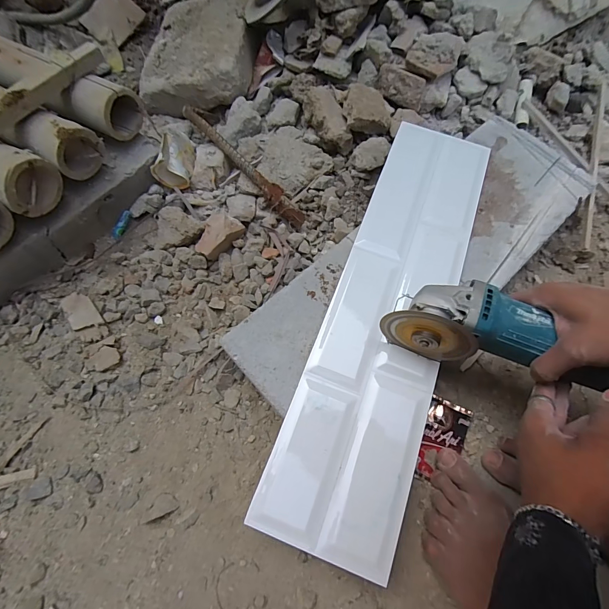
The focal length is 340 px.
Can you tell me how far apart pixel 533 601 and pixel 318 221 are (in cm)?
48.1

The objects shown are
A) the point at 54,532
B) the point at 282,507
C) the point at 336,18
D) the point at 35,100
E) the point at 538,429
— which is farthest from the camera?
the point at 336,18

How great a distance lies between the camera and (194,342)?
49.1 cm

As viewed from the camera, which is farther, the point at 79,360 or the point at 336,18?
the point at 336,18

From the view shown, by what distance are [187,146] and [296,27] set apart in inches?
11.67

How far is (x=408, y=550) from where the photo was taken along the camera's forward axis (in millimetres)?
395

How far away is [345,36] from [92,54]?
1.332ft

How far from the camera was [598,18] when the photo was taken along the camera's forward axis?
2.171ft

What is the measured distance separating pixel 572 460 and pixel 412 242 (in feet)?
0.973

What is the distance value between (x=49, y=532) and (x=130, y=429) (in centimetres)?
12.6

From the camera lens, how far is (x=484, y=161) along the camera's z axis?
1.771 feet

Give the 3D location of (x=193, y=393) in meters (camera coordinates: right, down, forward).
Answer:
(-0.151, 0.122, 0.463)

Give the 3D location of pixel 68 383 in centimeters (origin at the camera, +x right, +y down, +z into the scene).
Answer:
(-31.9, 10.7, 45.9)

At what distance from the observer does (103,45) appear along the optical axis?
0.745 metres

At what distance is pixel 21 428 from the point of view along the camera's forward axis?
17.22 inches

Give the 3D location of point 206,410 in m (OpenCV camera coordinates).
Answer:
(-0.131, 0.142, 0.456)

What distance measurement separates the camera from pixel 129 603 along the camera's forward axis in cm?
34.5

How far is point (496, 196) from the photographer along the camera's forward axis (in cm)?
52.0

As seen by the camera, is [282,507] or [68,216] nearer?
[282,507]

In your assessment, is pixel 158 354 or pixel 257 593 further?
pixel 158 354

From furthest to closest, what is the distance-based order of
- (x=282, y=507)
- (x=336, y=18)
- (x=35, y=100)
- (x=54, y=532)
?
1. (x=336, y=18)
2. (x=35, y=100)
3. (x=54, y=532)
4. (x=282, y=507)

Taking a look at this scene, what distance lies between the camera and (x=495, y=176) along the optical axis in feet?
1.749

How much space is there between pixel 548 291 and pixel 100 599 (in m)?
0.558
